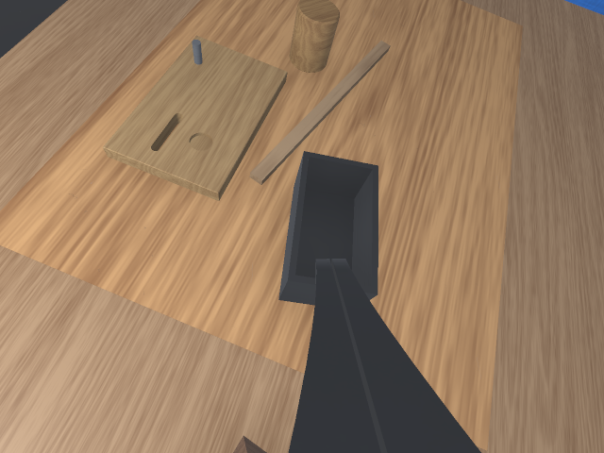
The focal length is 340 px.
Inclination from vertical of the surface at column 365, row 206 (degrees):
0
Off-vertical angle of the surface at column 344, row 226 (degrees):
90
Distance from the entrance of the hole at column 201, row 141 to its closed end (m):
0.003
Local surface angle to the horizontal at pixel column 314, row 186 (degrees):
89
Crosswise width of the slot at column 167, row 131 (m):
0.007
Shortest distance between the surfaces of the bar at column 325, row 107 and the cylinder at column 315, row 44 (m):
0.023
